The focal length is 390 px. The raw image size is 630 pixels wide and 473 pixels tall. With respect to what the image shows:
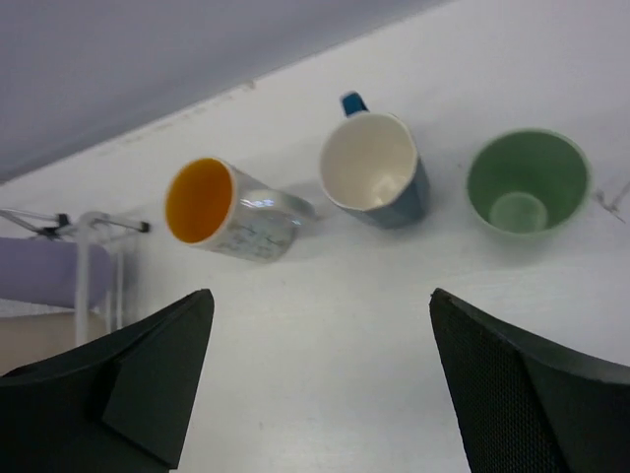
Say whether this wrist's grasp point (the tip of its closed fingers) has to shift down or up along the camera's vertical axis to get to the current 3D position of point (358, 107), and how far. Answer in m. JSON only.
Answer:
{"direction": "up", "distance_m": 0.132}

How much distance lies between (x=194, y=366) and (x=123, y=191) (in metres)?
0.533

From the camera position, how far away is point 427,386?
357 mm

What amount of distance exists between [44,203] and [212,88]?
37.0 cm

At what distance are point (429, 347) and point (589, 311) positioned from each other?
0.135 meters

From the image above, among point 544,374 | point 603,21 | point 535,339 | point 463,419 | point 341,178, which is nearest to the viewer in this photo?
point 544,374

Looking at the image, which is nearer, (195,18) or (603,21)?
(603,21)

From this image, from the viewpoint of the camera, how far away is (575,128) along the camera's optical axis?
1.138 ft

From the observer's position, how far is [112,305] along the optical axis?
0.527 meters

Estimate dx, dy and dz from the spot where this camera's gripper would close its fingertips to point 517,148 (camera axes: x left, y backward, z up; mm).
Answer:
(-142, -129, 86)

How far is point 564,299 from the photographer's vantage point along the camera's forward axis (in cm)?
32.6

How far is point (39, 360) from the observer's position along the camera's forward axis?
1.327 ft

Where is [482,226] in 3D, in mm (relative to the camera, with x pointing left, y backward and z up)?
(-151, -364, 15)

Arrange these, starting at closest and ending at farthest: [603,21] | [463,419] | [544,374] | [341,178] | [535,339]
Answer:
[544,374] < [535,339] < [463,419] < [341,178] < [603,21]

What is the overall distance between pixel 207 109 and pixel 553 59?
42.1 centimetres

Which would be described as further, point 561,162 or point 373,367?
point 373,367

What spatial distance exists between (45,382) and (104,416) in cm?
1.7

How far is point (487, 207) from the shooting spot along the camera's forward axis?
1.097 feet

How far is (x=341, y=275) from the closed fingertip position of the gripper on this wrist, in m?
0.265

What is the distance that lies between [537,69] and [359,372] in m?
0.343

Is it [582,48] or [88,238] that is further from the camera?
[88,238]

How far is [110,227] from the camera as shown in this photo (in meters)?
0.576

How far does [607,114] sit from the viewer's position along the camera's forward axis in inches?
13.33

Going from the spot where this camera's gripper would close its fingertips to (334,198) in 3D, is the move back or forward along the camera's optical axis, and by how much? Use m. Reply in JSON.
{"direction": "forward", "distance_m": 0.160}

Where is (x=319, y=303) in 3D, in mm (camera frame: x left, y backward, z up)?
(4, -417, -65)

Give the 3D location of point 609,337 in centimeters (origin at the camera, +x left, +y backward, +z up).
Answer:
(-23.2, -30.8, -7.6)

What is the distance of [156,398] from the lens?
99 millimetres
